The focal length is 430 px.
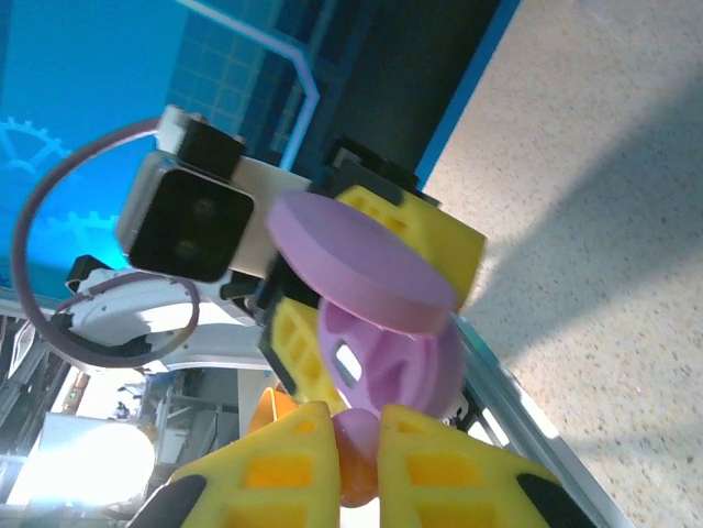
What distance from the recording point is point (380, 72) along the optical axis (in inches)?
26.41

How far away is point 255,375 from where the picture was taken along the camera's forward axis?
3.760ft

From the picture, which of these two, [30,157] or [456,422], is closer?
[456,422]

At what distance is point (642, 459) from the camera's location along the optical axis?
30.5 centimetres

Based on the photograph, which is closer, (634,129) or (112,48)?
(634,129)

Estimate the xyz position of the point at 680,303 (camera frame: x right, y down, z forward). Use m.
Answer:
(0.240, 0.025, 0.312)

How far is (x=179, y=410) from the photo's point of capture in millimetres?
3923

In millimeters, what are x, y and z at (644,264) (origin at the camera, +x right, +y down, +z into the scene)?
(235, -3, 343)

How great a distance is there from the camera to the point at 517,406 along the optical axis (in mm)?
413

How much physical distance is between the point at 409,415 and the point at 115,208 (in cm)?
71.4

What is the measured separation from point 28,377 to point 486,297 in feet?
16.096

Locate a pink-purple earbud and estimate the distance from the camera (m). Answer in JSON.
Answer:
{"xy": [354, 431], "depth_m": 0.086}

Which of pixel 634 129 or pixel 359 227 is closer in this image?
pixel 359 227

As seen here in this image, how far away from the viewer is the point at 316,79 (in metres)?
0.654

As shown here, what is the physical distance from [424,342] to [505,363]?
0.375m

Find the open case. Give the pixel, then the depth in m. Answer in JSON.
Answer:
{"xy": [401, 352], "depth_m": 0.111}

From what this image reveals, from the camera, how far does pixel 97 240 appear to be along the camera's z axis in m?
0.689

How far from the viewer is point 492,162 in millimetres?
557

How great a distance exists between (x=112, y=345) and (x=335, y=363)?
359mm
